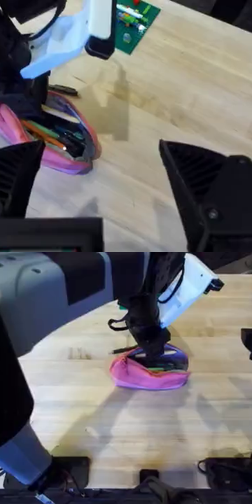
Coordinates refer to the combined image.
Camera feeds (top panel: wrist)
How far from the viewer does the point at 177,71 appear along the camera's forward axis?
1.935 feet

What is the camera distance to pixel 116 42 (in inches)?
23.51

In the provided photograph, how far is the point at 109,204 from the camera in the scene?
0.471 m

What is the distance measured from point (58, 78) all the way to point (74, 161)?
21.0cm

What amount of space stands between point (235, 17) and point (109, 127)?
1382 mm

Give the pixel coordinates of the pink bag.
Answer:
[48,136]

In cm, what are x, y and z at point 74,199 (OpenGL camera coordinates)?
(-9.5, -13.5, -46.7)

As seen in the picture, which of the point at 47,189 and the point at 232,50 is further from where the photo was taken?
the point at 232,50

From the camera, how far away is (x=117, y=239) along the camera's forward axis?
1.483ft

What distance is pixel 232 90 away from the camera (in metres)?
0.586

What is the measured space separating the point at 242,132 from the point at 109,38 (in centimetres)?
40.0

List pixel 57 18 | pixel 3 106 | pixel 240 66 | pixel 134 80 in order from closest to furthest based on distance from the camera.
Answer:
1. pixel 57 18
2. pixel 3 106
3. pixel 134 80
4. pixel 240 66

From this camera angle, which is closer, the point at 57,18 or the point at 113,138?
the point at 57,18

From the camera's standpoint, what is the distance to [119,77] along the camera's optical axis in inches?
22.37

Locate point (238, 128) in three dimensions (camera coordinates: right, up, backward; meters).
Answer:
(0.229, -0.005, -0.554)

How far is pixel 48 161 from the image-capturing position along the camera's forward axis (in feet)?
1.414

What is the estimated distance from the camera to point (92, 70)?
567mm

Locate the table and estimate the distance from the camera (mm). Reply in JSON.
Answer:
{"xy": [209, 92], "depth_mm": 578}

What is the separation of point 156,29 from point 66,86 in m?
0.263
